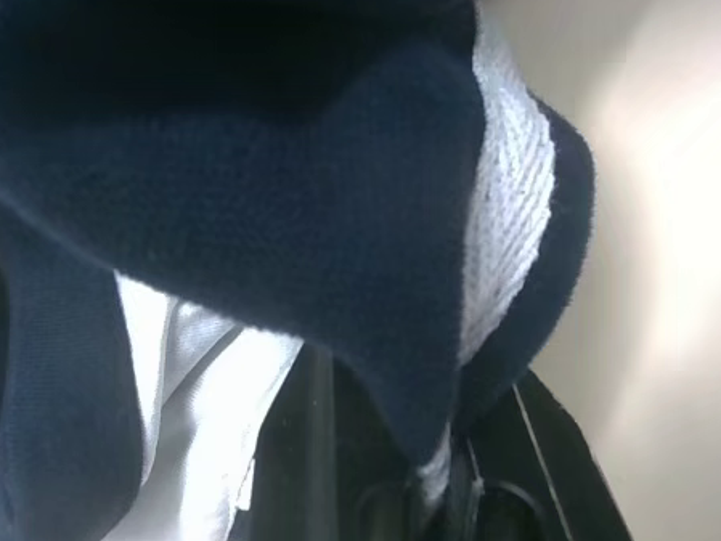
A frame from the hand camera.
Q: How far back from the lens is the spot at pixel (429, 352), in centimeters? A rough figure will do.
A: about 6 centimeters
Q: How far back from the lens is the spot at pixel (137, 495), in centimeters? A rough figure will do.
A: about 12 centimeters
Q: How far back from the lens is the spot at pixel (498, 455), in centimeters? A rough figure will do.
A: about 6 centimeters
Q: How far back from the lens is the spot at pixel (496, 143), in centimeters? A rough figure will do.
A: about 7 centimeters
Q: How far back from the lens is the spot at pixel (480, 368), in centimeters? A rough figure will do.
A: about 7 centimeters
